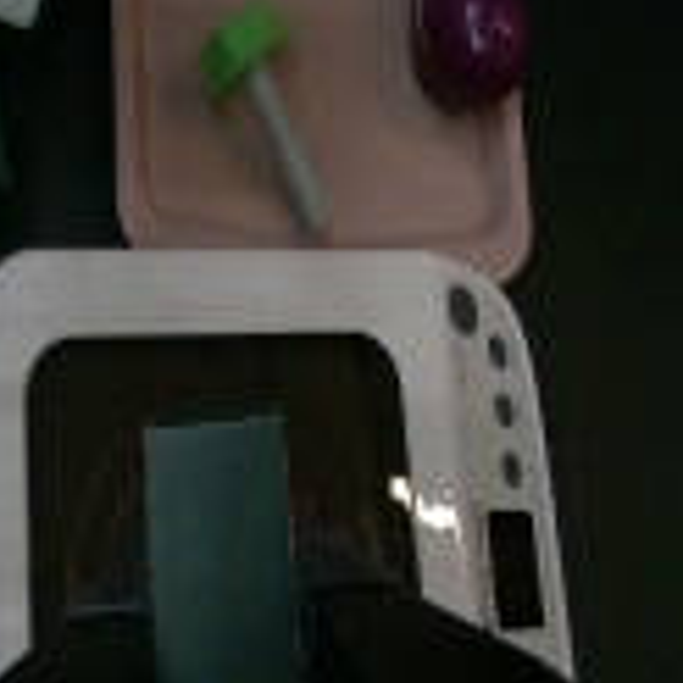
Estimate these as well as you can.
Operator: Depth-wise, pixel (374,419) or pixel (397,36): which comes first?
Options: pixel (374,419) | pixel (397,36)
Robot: pixel (374,419)
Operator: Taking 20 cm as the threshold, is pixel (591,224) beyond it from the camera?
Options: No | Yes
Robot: Yes
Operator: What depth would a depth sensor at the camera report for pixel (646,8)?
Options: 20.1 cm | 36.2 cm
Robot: 36.2 cm
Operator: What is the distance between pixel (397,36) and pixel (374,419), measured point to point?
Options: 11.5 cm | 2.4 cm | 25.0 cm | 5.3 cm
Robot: 11.5 cm
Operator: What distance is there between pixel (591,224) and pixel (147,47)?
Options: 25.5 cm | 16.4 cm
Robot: 16.4 cm
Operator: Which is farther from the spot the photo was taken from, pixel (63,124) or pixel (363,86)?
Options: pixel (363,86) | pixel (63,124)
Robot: pixel (363,86)
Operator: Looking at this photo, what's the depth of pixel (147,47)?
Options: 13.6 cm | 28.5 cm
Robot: 28.5 cm
